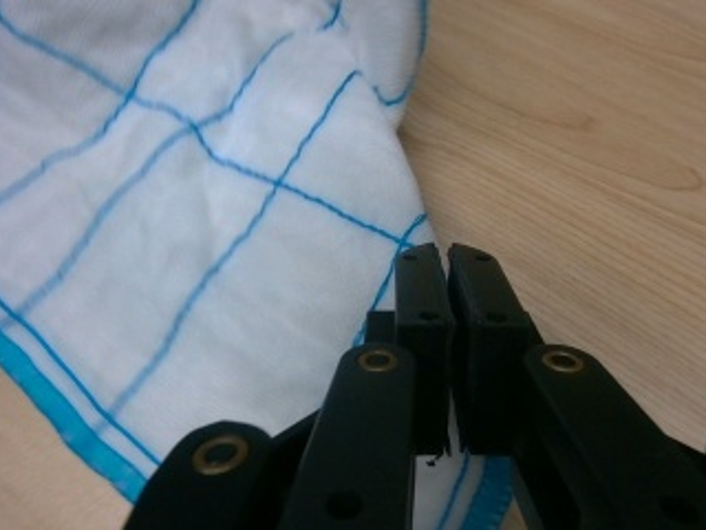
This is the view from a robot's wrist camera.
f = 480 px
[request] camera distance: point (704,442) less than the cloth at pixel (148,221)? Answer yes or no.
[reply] yes
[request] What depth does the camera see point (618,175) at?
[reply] Estimated at 0.156 meters.
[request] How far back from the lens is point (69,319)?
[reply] Close to 0.147 meters.
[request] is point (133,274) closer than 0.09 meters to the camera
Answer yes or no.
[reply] no
